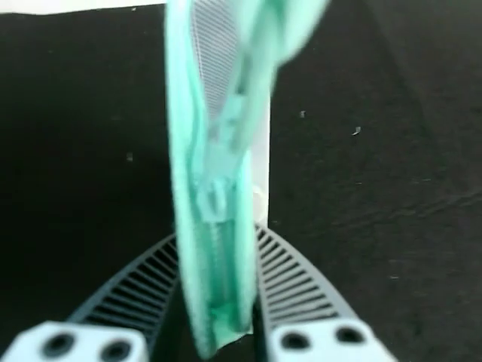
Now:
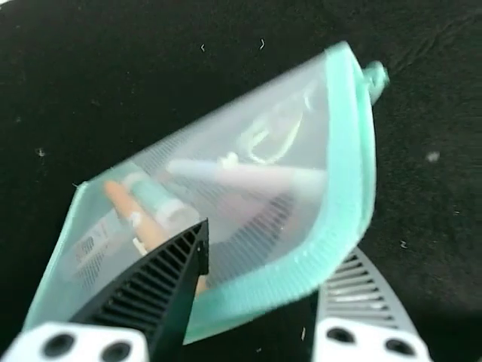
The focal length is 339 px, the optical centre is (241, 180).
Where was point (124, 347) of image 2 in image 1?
on the gripper
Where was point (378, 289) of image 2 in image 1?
on the gripper
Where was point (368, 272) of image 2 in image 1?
on the gripper
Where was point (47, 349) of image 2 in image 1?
on the gripper
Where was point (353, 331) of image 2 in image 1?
on the gripper
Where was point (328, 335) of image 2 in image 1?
on the gripper
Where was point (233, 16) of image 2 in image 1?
[331, 69]
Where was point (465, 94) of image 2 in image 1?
out of view
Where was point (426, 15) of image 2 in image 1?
out of view
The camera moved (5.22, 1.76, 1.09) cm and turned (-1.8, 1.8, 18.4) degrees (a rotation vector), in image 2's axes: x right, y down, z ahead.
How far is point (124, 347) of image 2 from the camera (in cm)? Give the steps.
In image 1: it moves with the camera, so can't triangulate
Estimated depth ~ 7.3 cm
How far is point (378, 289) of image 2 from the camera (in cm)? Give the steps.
In image 1: it moves with the camera, so can't triangulate
Estimated depth ~ 9.3 cm
